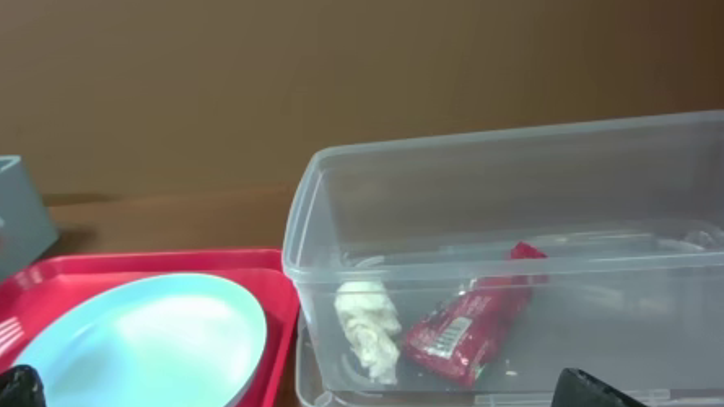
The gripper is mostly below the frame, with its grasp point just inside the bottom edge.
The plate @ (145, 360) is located 32.0 centimeters from the end effector's fingertips.
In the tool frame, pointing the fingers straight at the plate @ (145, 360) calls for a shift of 11.2 centimeters to the left and 19.6 centimeters down.
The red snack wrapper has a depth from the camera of 28.8 centimeters.
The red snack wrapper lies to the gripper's right.
